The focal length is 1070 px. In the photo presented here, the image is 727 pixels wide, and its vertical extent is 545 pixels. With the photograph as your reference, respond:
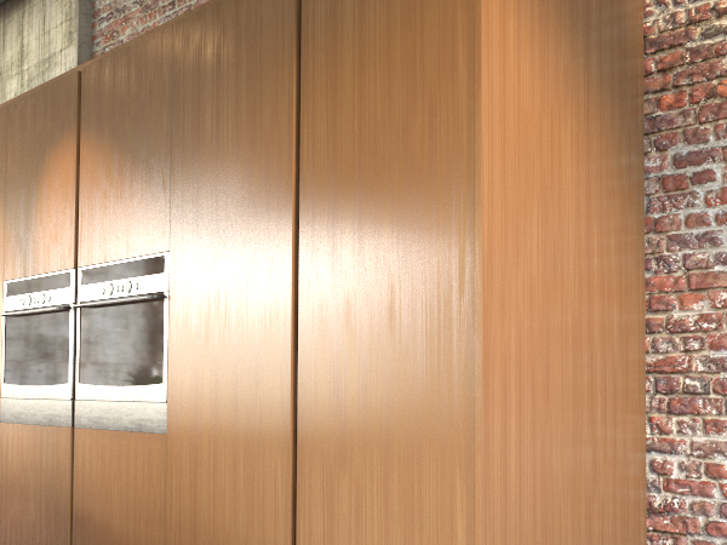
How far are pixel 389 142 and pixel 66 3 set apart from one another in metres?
4.52

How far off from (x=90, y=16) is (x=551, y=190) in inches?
186

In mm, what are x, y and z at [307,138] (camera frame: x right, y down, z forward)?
(-210, -492, 3991)

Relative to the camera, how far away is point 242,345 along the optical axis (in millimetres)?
4193

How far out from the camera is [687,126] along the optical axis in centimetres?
387

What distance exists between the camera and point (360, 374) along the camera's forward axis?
367 centimetres

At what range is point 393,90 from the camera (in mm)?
3665

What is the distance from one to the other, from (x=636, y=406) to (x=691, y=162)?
2.84 feet

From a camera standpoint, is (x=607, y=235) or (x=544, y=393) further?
(x=607, y=235)

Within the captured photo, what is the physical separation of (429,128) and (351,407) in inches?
38.4

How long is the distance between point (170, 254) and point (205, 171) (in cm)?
42

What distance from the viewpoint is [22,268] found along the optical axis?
577 cm

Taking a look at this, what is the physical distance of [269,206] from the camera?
4.13 m

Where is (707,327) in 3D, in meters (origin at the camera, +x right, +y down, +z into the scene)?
(1.17, 0.19, 3.75)

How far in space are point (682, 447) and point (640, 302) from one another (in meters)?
0.53

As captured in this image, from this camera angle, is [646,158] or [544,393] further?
[646,158]

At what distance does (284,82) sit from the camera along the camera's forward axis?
4.12m

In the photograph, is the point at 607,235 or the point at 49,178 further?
the point at 49,178

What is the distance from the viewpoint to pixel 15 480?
5662mm

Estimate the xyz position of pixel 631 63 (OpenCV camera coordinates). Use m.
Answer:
(0.94, -0.73, 3.92)

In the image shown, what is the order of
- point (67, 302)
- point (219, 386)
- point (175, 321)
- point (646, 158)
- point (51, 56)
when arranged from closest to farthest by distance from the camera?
point (646, 158) < point (219, 386) < point (175, 321) < point (67, 302) < point (51, 56)

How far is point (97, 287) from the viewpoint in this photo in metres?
5.11

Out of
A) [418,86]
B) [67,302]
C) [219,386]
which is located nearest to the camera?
[418,86]
